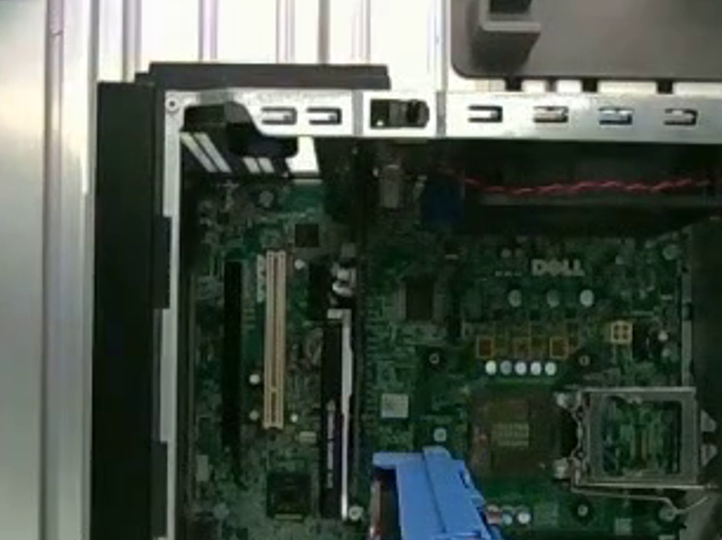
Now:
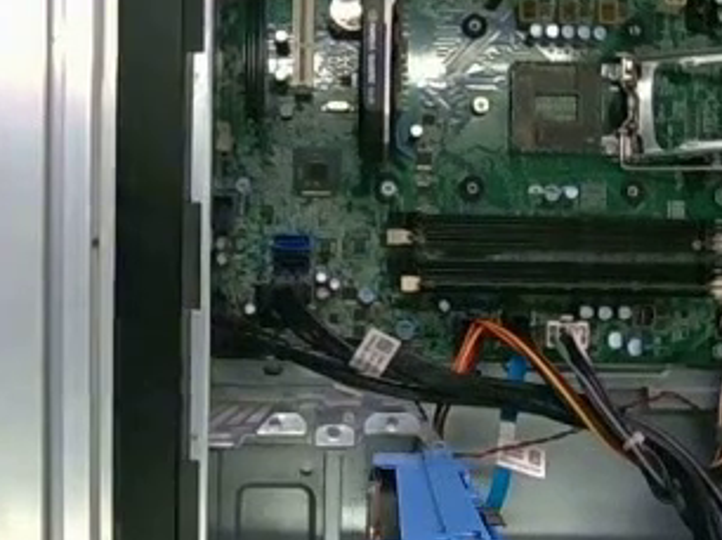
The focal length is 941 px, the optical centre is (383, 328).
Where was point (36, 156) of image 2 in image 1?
[32, 471]
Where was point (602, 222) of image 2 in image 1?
[554, 538]
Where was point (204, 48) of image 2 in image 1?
[166, 532]
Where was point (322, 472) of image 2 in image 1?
out of view
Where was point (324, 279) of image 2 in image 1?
out of view
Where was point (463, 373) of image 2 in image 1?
out of view
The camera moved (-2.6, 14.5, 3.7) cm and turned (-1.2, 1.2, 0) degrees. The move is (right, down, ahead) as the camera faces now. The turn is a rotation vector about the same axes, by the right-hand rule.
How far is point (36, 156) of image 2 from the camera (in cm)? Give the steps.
Match in image 1: (32, 471)
Lens distortion: small
With the camera's turn undone = (32, 471) rotated by (1.2, -1.2, 0) degrees = (10, 452)
Shift in y = 452 - 156 = 296 px
Pixels from centre = 452 - 328 = 124 px
Depth = (focal length × move down - pixels from centre × move ahead) / shift = (941 × 14.5 - 124 × 3.7) / 296 = (13644.5 - 458.8) / 296 = 13185.7 / 296 = 44.5 cm
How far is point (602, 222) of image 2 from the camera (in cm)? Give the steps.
Match in image 1: (554, 538)
Lens distortion: small
With the camera's turn undone = (554, 538) rotated by (1.2, -1.2, 0) degrees = (533, 517)
Shift in y = 517 - 222 = 295 px
Pixels from centre = 517 - 328 = 189 px
Depth = (focal length × move down - pixels from centre × move ahead) / shift = (941 × 14.5 - 189 × 3.7) / 295 = (13644.5 - 699.3) / 295 = 12945.2 / 295 = 43.9 cm
